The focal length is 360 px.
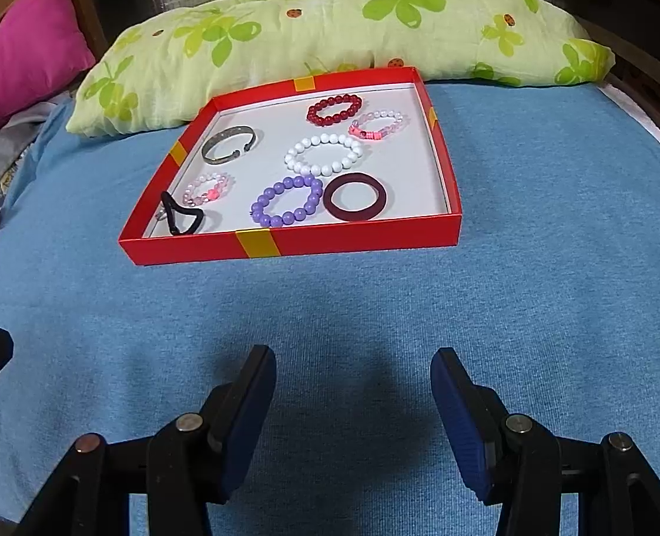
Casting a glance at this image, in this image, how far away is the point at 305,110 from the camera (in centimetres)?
38.9

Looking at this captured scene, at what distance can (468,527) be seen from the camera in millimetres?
134

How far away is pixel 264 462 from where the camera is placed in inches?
6.79

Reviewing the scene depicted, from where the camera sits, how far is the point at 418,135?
0.324 meters

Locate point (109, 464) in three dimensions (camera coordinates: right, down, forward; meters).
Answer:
(-0.053, 0.047, 0.064)

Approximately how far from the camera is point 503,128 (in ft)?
1.057

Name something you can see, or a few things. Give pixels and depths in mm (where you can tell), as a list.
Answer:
- red tray (297, 245): 246 mm
- purple bracelet (287, 201)

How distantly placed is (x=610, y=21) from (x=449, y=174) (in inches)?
34.31

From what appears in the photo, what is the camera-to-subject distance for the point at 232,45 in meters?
0.382

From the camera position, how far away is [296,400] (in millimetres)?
192

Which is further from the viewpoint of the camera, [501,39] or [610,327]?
[501,39]

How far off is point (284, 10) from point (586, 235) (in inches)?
16.68

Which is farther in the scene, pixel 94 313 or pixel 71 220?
pixel 71 220

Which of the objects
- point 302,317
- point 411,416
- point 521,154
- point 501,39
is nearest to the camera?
point 411,416

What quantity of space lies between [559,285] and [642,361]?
0.259ft

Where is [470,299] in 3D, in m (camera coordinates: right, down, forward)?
(0.086, 0.020, 0.209)

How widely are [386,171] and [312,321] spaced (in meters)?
0.149

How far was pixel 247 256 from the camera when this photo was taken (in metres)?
0.259
